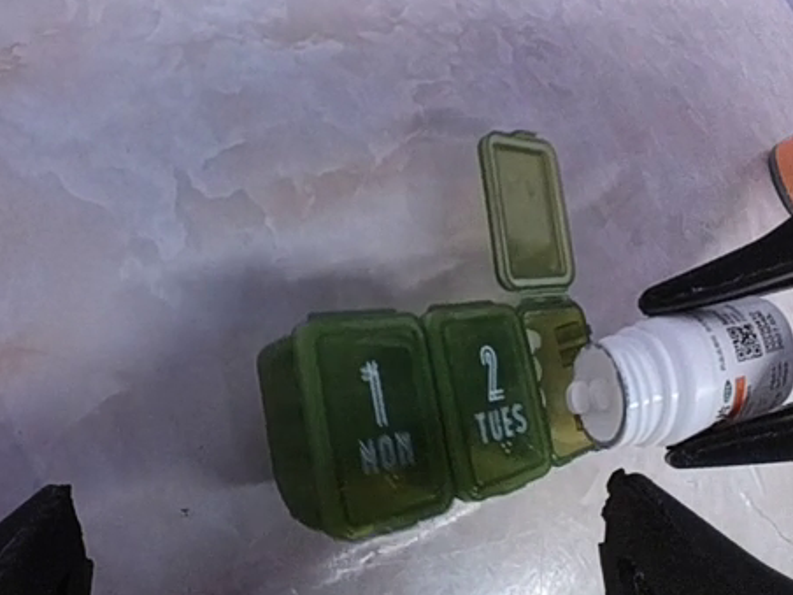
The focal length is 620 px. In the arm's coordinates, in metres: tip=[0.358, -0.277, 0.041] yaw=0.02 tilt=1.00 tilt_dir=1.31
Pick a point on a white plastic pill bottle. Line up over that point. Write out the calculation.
White plastic pill bottle: pixel (685, 381)
Going straight down, the gripper lands at: (331, 522)
Error right in the image ≈ 0.075 m
Error up in the image ≈ 0.023 m
Image right, in the arm's axes = (cos(yaw), sin(yaw)) = (cos(0.02), sin(0.02)) = (1.000, 0.020)
Image up, in the arm's axes = (-sin(yaw), cos(yaw)) = (-0.020, 1.000)
Move = error right · image right + error up · image up = 0.075 · (1.000, 0.020) + 0.023 · (-0.020, 1.000) = (0.075, 0.025) m
Goal = tip + move = (0.358, -0.277) + (0.075, 0.025) = (0.433, -0.252) m
Length of the move = √(0.075² + 0.025²) = 0.079 m
Lined up before the move (within 0.02 m)? 0.079 ≥ 0.02, so no
